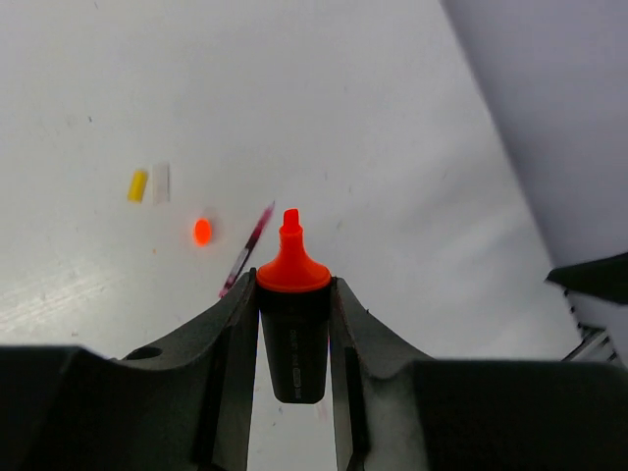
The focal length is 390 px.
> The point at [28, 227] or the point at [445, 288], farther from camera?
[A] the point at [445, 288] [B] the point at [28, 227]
A
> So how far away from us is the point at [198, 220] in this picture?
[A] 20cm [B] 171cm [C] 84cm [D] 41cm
D
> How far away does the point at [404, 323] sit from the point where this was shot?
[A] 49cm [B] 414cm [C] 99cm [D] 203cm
A
